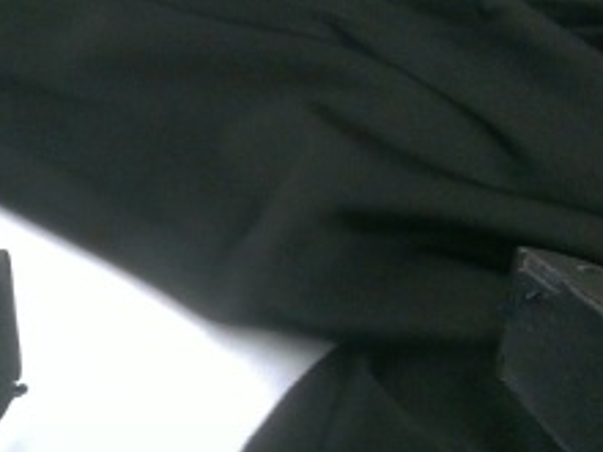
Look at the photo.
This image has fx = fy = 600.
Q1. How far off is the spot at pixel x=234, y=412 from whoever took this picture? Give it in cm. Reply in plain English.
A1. From the lens, the spot at pixel x=234, y=412 is about 11.4 centimetres away.

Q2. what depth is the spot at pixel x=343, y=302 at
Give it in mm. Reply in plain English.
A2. The spot at pixel x=343, y=302 is at a depth of 137 millimetres.

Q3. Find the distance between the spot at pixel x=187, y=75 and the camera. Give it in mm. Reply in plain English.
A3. The distance between the lens and the spot at pixel x=187, y=75 is 170 millimetres.

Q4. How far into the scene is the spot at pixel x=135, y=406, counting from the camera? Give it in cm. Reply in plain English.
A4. Seen from the camera, the spot at pixel x=135, y=406 lies at a depth of 11.7 centimetres.

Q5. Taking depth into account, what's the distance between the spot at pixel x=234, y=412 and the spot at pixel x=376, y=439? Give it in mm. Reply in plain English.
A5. In the real scene, the spot at pixel x=234, y=412 and the spot at pixel x=376, y=439 are separated by 27 millimetres, point to point.

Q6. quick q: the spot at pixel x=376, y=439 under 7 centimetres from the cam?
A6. No

